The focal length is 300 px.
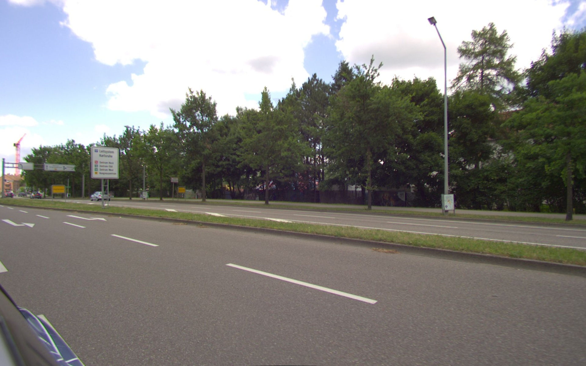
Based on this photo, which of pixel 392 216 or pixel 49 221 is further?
pixel 392 216

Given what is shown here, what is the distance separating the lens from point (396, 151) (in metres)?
24.0

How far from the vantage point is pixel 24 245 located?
8.13 meters

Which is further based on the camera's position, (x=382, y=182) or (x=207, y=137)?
(x=207, y=137)

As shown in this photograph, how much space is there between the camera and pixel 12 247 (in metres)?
7.90

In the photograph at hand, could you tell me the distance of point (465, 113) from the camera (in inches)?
914

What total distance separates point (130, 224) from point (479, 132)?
24084 millimetres

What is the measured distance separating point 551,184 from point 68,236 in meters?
25.3

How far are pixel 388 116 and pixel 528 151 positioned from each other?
9782 millimetres

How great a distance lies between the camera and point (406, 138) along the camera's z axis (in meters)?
23.3

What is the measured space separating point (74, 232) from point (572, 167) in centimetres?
2492

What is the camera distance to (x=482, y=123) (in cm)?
2540

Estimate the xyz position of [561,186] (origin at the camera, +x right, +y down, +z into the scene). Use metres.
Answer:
(18.49, 0.31, 20.62)

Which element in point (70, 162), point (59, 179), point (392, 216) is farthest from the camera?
point (59, 179)

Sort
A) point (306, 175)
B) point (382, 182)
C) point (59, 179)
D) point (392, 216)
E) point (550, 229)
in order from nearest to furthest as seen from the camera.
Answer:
point (550, 229), point (392, 216), point (382, 182), point (306, 175), point (59, 179)

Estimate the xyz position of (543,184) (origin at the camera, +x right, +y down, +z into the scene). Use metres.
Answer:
(15.79, 0.17, 18.85)

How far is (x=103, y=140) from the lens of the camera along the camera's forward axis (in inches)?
2085

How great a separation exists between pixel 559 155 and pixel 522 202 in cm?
446

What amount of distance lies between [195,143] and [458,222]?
25.7m

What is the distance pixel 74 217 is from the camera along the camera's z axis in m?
16.4

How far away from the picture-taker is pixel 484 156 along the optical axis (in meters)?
24.5

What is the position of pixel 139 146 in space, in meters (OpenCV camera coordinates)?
(-18.40, -4.27, 37.66)

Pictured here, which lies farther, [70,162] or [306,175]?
[70,162]
